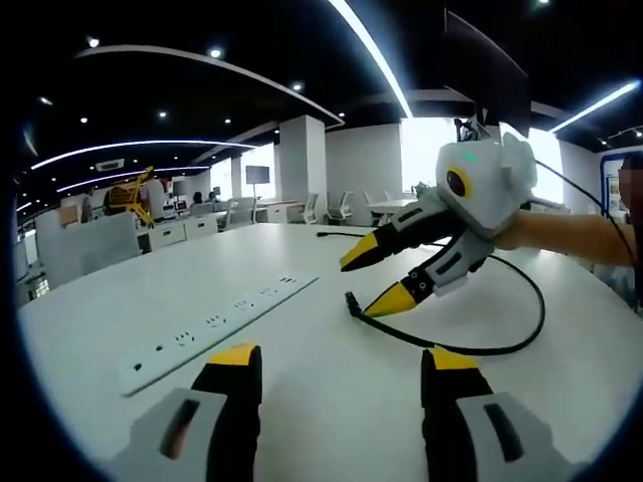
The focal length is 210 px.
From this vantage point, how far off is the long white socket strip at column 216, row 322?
The long white socket strip at column 216, row 322 is at a depth of 19.4 cm.
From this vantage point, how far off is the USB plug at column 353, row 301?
The USB plug at column 353, row 301 is at a depth of 20.7 cm.
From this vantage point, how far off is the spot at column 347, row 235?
The spot at column 347, row 235 is at a depth of 61.8 cm.
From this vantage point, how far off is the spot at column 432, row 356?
The spot at column 432, row 356 is at a depth of 8.4 cm.
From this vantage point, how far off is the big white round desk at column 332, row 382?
The big white round desk at column 332, row 382 is at a depth of 13.1 cm.
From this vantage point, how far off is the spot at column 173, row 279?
The spot at column 173, row 279 is at a depth of 30.3 cm.
